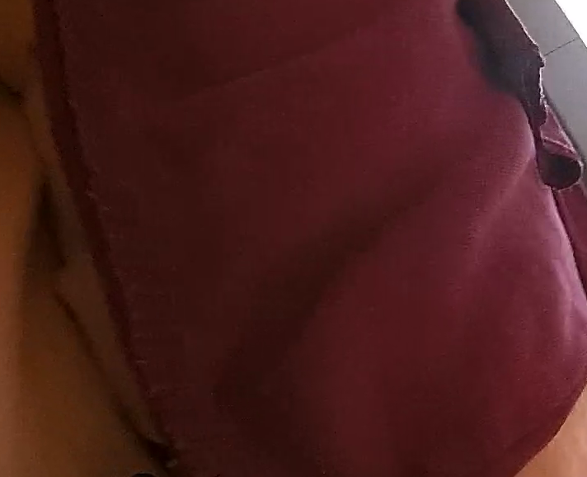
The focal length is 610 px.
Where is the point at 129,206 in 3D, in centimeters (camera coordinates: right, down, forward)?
(-4.0, -0.8, 14.5)

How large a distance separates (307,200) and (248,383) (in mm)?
46

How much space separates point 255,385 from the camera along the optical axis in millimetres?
142

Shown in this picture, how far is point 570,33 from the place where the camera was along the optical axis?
1.733 metres

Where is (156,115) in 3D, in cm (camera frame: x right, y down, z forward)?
(-3.4, -3.1, 14.7)

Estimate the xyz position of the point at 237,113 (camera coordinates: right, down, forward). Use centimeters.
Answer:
(-1.4, -3.1, 14.8)

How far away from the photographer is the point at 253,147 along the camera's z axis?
14.8cm

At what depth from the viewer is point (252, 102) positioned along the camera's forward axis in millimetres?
149

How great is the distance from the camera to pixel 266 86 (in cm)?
15.1

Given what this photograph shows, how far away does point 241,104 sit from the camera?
0.489 feet

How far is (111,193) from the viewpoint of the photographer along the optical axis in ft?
0.474

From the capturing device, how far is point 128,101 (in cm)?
14.7

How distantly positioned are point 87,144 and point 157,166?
19mm

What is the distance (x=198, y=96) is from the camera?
0.148 meters

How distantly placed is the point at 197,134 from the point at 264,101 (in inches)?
0.72
